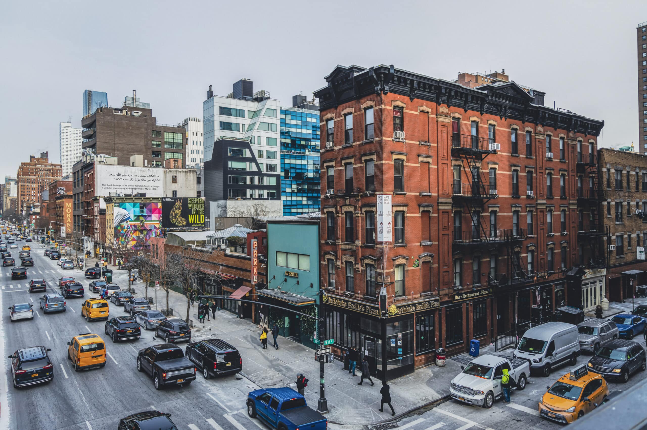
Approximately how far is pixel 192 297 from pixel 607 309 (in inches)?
1696

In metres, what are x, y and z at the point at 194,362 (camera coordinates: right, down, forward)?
(-8.54, 9.75, 28.09)

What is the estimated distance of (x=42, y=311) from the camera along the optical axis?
43.9 metres

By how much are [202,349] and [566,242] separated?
1392 inches

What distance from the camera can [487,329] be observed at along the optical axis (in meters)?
33.1

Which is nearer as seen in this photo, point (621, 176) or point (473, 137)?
point (473, 137)

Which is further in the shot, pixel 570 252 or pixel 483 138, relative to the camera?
pixel 570 252

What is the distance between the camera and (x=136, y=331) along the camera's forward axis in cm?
3344

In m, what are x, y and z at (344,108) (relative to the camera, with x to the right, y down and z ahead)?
(1.52, -7.58, 30.22)

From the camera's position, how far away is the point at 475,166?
1296 inches

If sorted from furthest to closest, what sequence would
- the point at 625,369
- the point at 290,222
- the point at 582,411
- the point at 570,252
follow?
the point at 570,252, the point at 290,222, the point at 625,369, the point at 582,411

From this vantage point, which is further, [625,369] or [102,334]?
[102,334]

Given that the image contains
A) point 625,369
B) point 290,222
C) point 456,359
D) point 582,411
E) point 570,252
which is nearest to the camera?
point 582,411

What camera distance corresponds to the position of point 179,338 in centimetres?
3288

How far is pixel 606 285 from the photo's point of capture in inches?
1827

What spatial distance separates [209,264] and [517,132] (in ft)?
113

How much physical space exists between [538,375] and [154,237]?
53461 millimetres

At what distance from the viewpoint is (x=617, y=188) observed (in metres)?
47.8

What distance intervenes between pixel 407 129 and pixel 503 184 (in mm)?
11577

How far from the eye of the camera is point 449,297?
100ft

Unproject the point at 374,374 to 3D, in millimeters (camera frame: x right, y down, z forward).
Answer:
(3201, 10039, 26719)

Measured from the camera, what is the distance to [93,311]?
39.5m

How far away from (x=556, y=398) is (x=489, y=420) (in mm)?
3254
